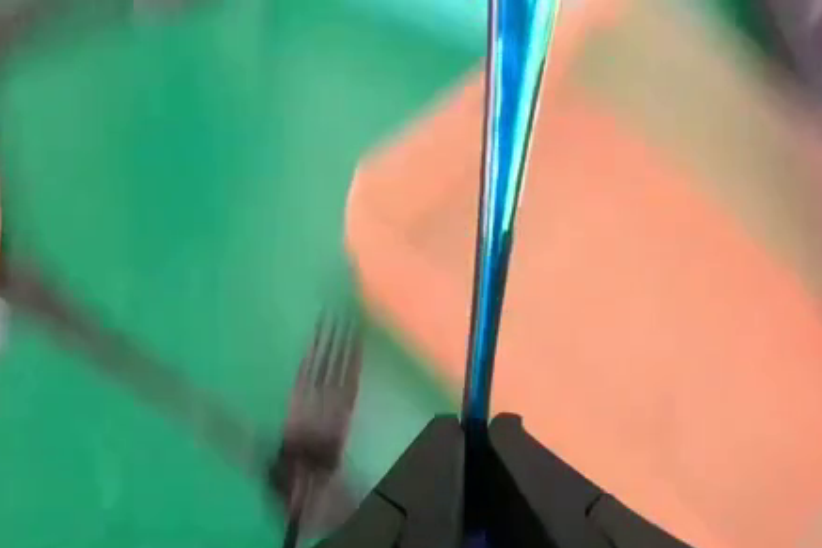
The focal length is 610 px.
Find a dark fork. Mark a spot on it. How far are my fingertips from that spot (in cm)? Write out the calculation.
Where the fingertips would meet: pixel (466, 442), depth ≈ 10.9 cm
Dark fork: pixel (331, 366), depth ≈ 28.8 cm
Ahead = object depth − fingertip depth = 28.8 − 10.9 = 17.9 cm
Right of the fingertips ≈ -4.6 cm
Down from the fingertips ≈ -0.5 cm
Distance = √(ahead² + right² + down²) = √(17.9² + (-4.6)² + (-0.5)²) = 18.5 cm
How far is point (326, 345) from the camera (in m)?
0.29
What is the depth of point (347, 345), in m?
0.29
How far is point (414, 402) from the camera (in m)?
0.29
